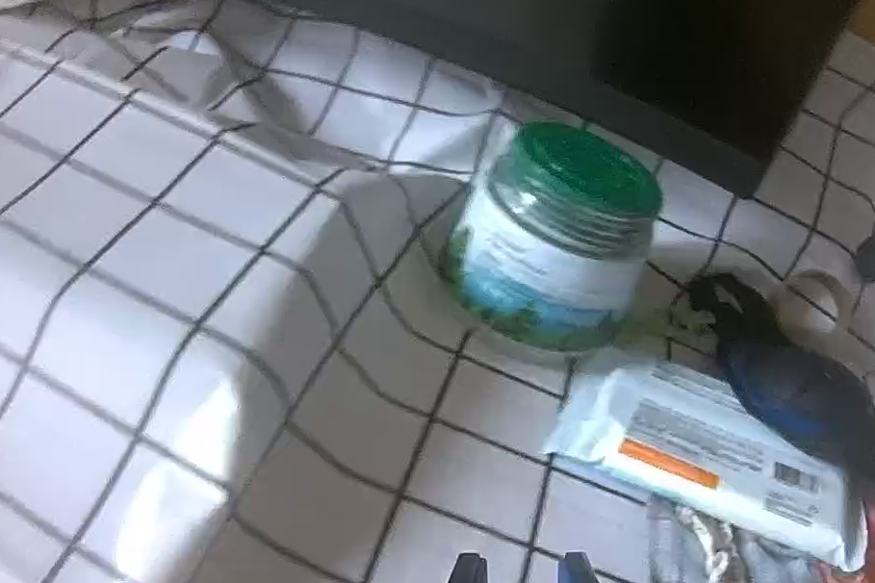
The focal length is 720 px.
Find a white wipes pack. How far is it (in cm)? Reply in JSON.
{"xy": [711, 449], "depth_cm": 27.8}
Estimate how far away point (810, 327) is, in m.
0.392
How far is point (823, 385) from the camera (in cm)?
30.8
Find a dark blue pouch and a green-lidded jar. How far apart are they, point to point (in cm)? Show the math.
Dark blue pouch: pixel (793, 392), depth ≈ 30.4 cm
Green-lidded jar: pixel (553, 242), depth ≈ 26.4 cm
Gap in the image plane ≈ 12.3 cm
Depth gap = 30.4 - 26.4 = 4.0 cm
Total distance = √(gap in the image plane² + depth gap²) = √(12.3² + 4.0²) = 12.9 cm
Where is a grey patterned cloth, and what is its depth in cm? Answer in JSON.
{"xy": [711, 550], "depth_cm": 24.9}
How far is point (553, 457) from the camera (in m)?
0.276
